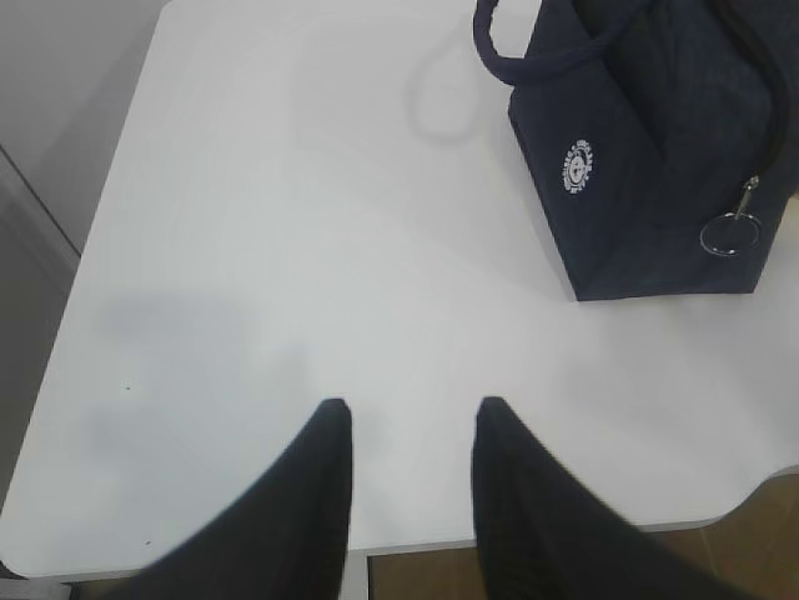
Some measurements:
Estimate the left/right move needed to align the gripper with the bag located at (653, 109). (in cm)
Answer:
12.7 cm right.
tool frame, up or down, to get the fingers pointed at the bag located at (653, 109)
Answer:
Up.
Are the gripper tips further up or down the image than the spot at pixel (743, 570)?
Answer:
Up.
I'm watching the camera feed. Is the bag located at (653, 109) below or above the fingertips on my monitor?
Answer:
Above.
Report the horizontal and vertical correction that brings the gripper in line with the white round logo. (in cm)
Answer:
11.0 cm right / 0.1 cm up.
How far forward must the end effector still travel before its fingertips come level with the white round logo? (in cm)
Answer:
29.4 cm.
